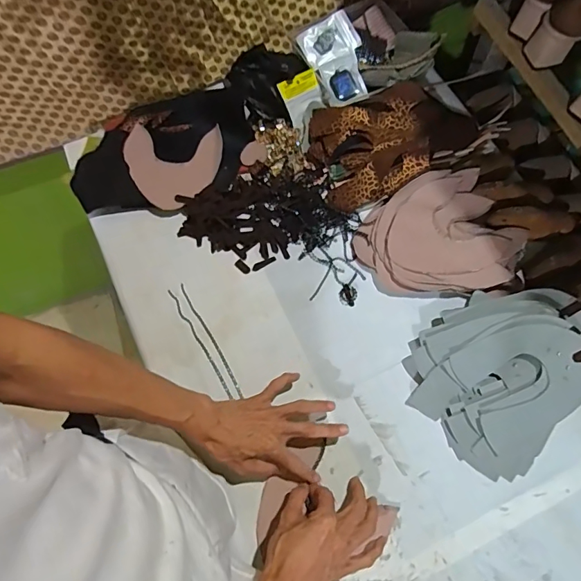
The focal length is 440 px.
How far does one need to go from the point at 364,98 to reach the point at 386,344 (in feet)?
1.349

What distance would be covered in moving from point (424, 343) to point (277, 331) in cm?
21.8

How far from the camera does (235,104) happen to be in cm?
77.5

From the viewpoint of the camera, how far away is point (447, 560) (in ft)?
1.834

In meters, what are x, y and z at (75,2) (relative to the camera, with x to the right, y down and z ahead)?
(-0.347, -0.465, 0.712)

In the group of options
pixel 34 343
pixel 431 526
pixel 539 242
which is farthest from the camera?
pixel 539 242

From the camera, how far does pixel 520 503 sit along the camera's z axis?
1.887 feet

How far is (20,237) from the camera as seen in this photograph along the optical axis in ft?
3.753

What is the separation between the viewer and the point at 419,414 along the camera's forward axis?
24.41 inches

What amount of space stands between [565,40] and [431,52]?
0.193 m

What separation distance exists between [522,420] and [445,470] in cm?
12.2

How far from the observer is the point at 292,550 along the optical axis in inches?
19.05

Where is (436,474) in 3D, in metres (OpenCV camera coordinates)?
(0.199, 0.249, 0.597)

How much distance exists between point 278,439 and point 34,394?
28.0cm

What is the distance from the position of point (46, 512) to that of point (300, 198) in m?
0.563

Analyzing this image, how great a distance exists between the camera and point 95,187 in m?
0.750

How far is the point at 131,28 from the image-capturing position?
2.565ft

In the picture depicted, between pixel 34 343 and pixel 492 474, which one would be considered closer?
pixel 34 343

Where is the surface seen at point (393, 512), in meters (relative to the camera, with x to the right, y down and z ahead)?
(0.136, 0.292, 0.579)

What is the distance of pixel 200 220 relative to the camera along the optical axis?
0.726 meters

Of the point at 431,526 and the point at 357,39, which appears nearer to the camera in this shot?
the point at 431,526

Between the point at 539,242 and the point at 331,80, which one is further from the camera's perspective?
the point at 331,80

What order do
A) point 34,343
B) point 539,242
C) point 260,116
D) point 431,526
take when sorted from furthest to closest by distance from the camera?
point 260,116 → point 539,242 → point 431,526 → point 34,343
